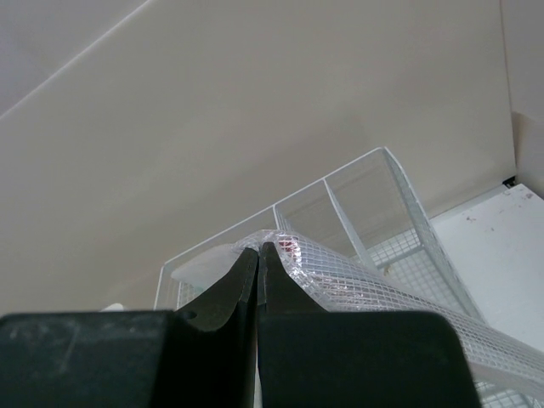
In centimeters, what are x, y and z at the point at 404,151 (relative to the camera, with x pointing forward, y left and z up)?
(55.5, -21.6, 9.1)

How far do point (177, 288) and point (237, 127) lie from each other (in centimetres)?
28.8

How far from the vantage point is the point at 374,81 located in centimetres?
47.3

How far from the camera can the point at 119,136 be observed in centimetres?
47.1

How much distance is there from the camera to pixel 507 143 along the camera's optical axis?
573 mm

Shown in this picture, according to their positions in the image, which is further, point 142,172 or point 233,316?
point 142,172

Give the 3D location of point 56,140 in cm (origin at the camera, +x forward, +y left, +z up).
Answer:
(46.2, 30.2, 9.1)

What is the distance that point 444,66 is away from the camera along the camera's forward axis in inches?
18.66

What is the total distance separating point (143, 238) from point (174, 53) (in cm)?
32.1

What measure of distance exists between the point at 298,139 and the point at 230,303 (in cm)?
45.2

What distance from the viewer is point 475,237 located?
580 mm

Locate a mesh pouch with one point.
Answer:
[357, 289]

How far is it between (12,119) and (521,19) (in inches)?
26.21

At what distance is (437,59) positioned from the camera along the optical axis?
1.530 ft

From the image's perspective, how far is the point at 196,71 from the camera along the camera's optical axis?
433mm

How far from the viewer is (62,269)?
0.609 m

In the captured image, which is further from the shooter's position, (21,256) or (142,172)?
(21,256)

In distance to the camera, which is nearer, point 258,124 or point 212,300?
point 212,300
